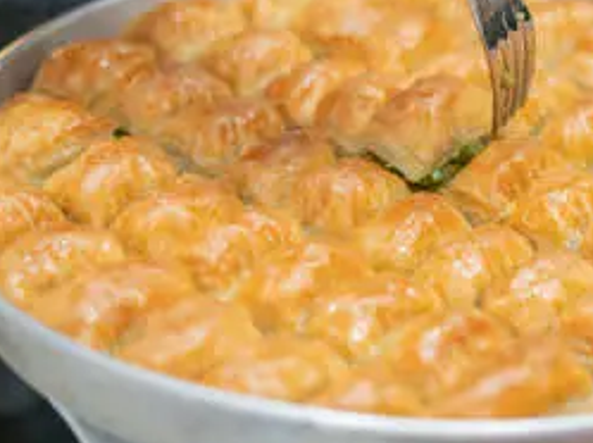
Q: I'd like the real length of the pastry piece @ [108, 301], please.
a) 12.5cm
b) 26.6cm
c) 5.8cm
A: c
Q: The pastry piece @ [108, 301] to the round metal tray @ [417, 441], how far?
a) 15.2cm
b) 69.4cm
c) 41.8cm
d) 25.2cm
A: a
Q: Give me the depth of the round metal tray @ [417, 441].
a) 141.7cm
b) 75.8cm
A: b
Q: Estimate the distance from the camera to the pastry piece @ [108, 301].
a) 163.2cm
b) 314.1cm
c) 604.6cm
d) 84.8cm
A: d
